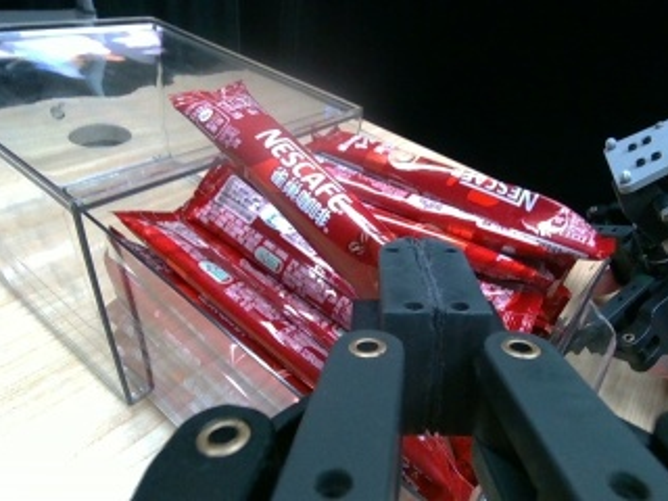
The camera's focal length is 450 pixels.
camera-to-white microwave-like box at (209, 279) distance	No white microwave-like box in this image
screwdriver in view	No
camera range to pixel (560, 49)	64.7 cm
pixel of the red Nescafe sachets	(289, 188)
